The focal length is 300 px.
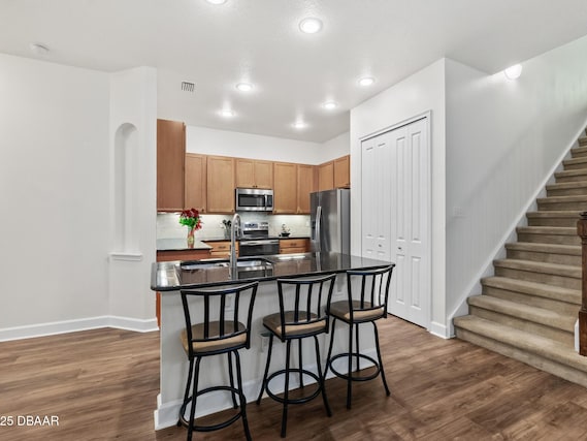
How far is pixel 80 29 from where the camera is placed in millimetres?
2745

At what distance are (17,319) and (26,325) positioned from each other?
11cm

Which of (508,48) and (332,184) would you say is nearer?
(508,48)

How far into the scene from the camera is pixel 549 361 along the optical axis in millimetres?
2384

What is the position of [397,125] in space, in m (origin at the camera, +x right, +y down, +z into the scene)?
(1.28, -1.16, 3.63)

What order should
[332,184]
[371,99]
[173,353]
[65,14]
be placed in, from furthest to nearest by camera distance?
1. [332,184]
2. [371,99]
3. [65,14]
4. [173,353]

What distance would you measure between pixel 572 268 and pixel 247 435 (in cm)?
332

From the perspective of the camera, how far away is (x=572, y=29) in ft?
8.56

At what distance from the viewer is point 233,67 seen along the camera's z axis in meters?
3.38

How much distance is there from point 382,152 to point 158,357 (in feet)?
11.1

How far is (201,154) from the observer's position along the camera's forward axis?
550cm

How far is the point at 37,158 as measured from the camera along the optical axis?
10.9ft

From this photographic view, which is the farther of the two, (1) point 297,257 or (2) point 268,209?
(2) point 268,209

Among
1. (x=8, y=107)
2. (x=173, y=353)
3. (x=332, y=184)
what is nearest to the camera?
(x=173, y=353)

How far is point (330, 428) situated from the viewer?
1.79 metres

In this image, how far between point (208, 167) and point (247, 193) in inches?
31.8

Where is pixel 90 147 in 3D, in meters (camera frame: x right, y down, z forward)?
(-2.29, -0.83, 3.51)

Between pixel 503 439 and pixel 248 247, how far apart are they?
4238 mm

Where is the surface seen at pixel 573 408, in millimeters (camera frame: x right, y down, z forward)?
(1854, 1244, 1925)

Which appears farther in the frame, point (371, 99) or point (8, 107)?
point (371, 99)

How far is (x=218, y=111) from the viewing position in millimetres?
4775

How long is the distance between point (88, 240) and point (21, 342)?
1.14 m

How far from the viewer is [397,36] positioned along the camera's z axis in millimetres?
2727
